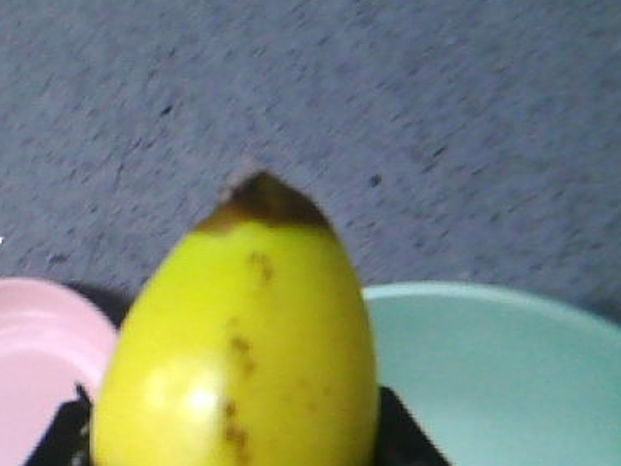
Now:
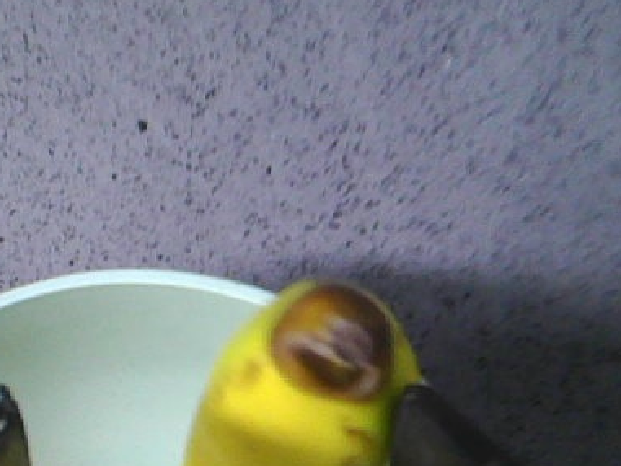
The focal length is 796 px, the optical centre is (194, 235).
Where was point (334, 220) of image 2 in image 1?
[560, 260]
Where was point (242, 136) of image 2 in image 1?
[469, 187]
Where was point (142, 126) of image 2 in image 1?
[375, 180]
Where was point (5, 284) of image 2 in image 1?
hidden
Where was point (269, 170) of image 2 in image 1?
[496, 217]
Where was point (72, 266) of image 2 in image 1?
hidden
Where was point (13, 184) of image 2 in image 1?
hidden
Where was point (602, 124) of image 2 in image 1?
out of view
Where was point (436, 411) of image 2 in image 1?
on the gripper
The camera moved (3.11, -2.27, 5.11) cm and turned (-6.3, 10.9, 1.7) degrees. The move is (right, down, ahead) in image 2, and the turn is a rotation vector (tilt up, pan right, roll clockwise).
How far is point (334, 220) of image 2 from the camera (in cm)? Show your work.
Match in image 1: (560, 260)
Lens distortion: small
Without the rotation = (560, 260) rotated by (6.3, -10.9, -1.7) degrees = (389, 165)
Shift in x = 389 − 334 = 55 px
Pixels from centre = 389 − 194 = 195 px
Depth = (focal length × move right − pixels from centre × move ahead) / shift = (796 × 3.11 − 195 × 5.11) / 55 = (2475.56 − 996.45) / 55 = 1479.11 / 55 = 26.9 cm
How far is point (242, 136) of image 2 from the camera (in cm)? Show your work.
Match in image 1: (469, 187)
Lens distortion: small
Without the rotation = (469, 187) rotated by (6.3, -10.9, -1.7) degrees = (308, 96)
Shift in x = 308 − 242 = 66 px
Pixels from centre = 308 − 194 = 114 px
Depth = (focal length × move right − pixels from centre × move ahead) / shift = (796 × 3.11 − 114 × 5.11) / 66 = (2475.56 − 582.54) / 66 = 1893.02 / 66 = 28.7 cm
